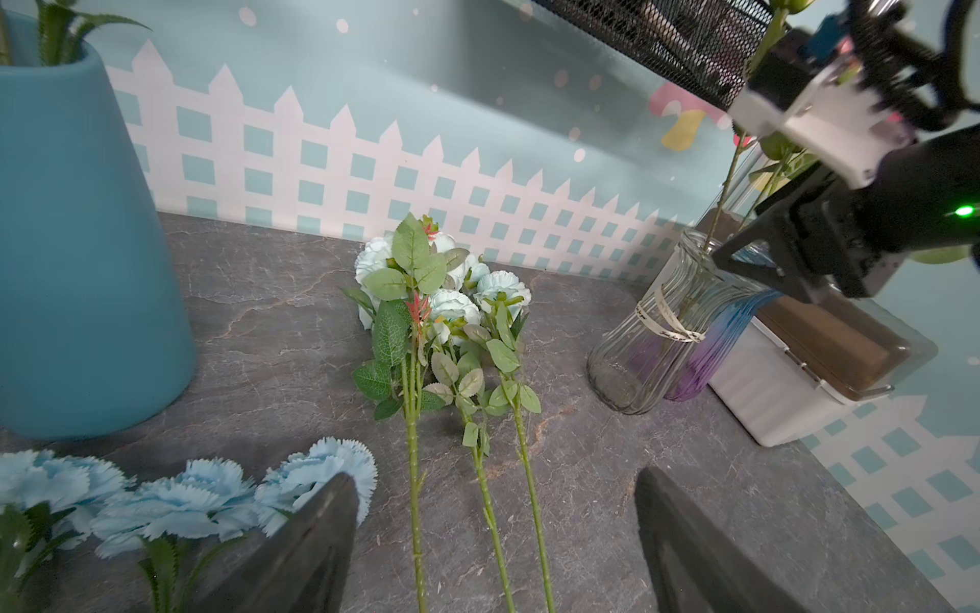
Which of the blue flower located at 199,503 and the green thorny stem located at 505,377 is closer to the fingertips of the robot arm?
blue flower
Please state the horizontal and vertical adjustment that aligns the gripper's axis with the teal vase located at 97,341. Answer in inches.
left: 8.9, down: 0.8
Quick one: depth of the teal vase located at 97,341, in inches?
7.6
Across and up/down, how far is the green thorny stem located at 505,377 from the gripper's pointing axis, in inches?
right: 0.4, down: 5.7
